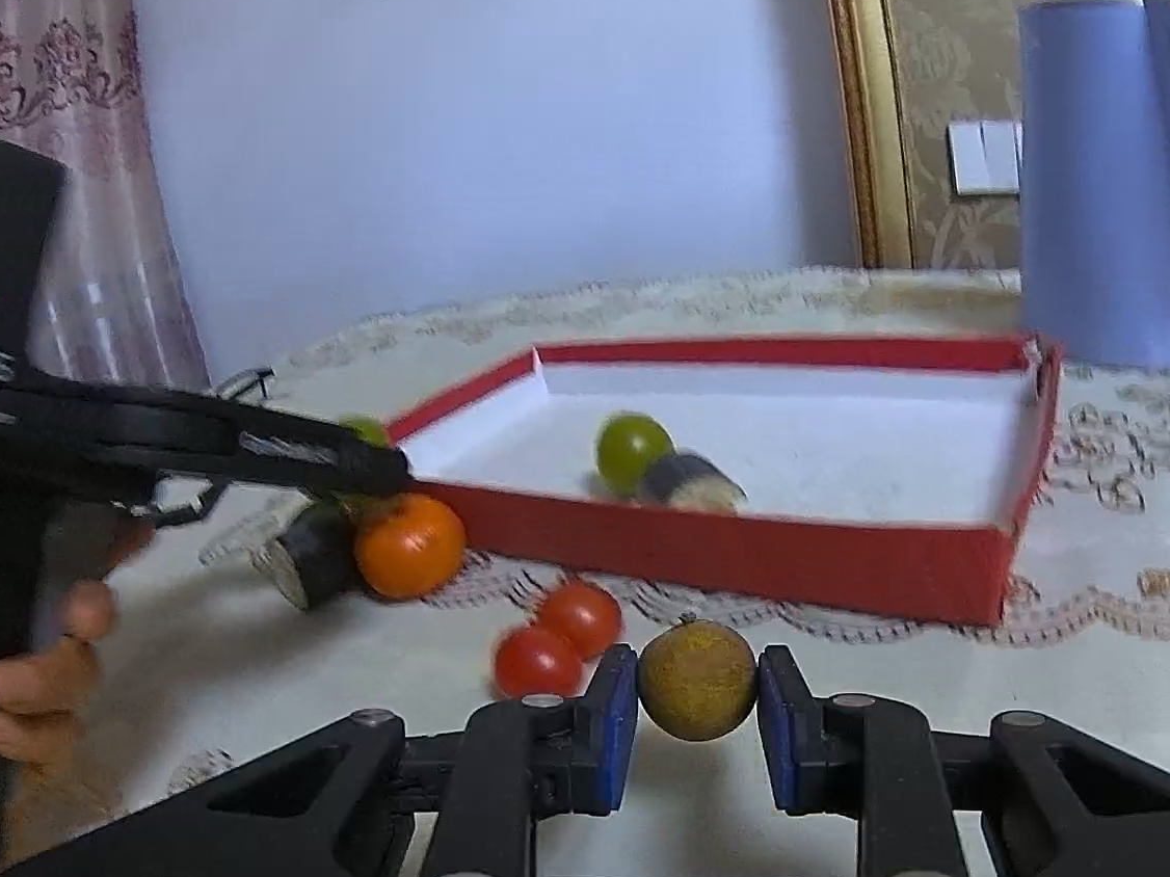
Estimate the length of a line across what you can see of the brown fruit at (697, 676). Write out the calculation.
Actual size ≈ 2.1 cm
Opposite edges: (697, 619), (697, 741)
Apparent size = 741 - 619 = 122 px
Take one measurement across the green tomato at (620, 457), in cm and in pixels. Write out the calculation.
Actual size ≈ 3.4 cm
Opposite edges: (602, 478), (653, 419)
Apparent size = √((653 - 602)² + (478 - 419)²) = 78 px
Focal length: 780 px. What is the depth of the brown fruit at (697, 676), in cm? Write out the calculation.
Distance from the camera = focal length · actual size / apparent size = 780 · 2.1 / 122 = 13.4 cm
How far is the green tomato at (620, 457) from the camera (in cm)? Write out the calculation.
Distance from the camera = focal length · actual size / apparent size = 780 · 3.4 / 78 = 34.0 cm
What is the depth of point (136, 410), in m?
0.149
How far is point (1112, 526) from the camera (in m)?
0.264
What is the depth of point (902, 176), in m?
0.905
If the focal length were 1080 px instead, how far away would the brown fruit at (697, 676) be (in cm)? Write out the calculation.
Distance from the camera = focal length · actual size / apparent size = 1080 · 2.1 / 122 = 18.6 cm
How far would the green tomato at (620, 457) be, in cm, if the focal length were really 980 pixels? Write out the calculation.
Distance from the camera = focal length · actual size / apparent size = 980 · 3.4 / 78 = 42.7 cm
